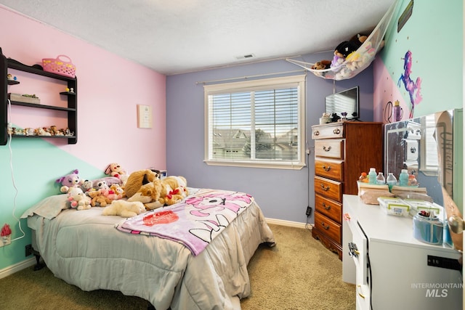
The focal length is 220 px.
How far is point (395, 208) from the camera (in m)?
1.361
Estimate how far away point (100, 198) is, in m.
2.197
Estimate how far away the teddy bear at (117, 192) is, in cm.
235.2
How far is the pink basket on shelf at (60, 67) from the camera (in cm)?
231.1
